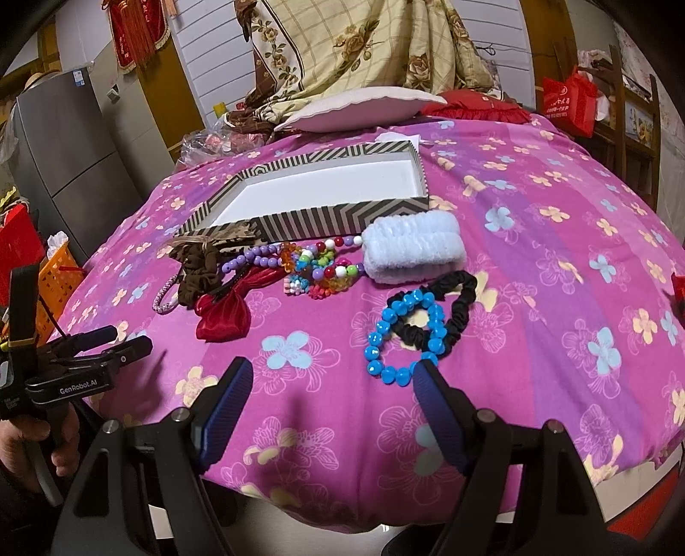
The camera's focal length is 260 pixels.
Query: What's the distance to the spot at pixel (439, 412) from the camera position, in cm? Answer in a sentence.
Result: From the viewpoint of this photo, the spot at pixel (439, 412) is 8 centimetres away.
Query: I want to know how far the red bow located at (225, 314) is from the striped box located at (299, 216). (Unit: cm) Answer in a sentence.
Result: From the red bow located at (225, 314) to the striped box located at (299, 216) it is 12 centimetres.
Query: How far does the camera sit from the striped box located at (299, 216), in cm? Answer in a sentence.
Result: From where the picture was taken, the striped box located at (299, 216) is about 26 centimetres away.
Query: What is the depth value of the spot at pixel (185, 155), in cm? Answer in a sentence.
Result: Measured from the camera, the spot at pixel (185, 155) is 86 centimetres away.
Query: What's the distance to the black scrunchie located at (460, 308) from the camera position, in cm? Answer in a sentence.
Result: In this image, the depth of the black scrunchie located at (460, 308) is roughly 16 centimetres.
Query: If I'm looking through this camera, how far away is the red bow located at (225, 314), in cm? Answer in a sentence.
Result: The range from the camera to the red bow located at (225, 314) is 22 centimetres.
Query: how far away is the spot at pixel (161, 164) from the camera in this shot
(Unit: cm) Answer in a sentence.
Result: Relative to the camera, the spot at pixel (161, 164) sits at a depth of 133 centimetres.
